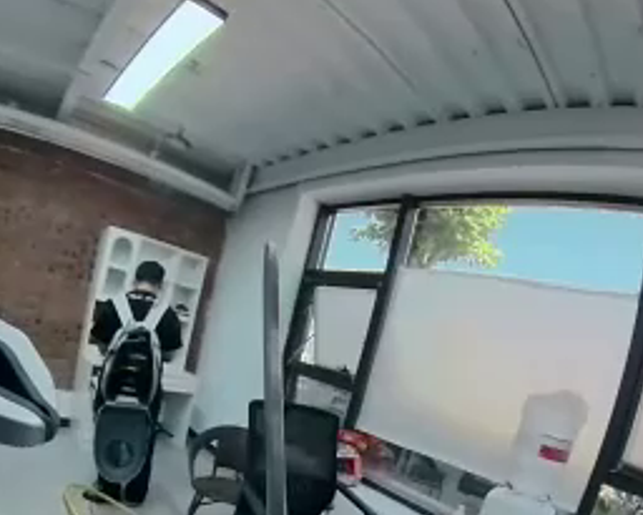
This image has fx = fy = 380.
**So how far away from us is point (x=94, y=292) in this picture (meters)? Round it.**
3.5 m

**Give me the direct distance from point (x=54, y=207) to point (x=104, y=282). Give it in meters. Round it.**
1.0 m

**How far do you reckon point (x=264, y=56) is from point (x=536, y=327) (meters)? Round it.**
2.6 m

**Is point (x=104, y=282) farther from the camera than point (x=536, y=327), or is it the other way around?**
Point (x=104, y=282)

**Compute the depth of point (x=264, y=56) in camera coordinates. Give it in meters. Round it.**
2.8 m

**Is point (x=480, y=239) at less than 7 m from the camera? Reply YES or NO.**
YES

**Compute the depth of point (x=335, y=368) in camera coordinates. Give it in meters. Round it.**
3.6 m

